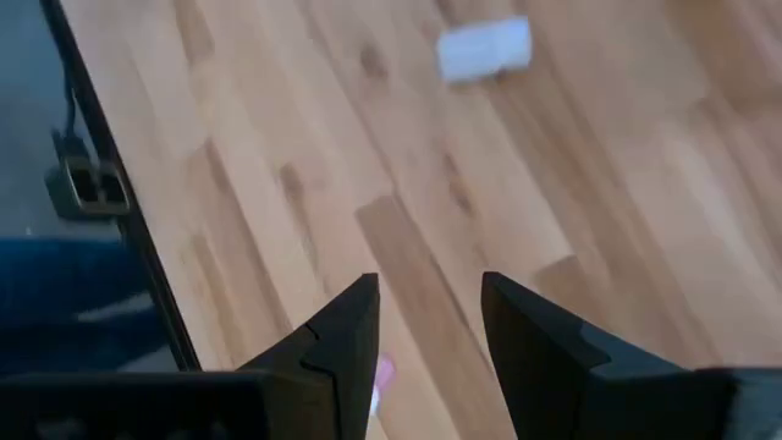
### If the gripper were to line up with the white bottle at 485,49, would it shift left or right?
right

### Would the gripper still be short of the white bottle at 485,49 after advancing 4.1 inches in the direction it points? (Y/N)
Y

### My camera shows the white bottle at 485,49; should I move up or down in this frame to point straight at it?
up

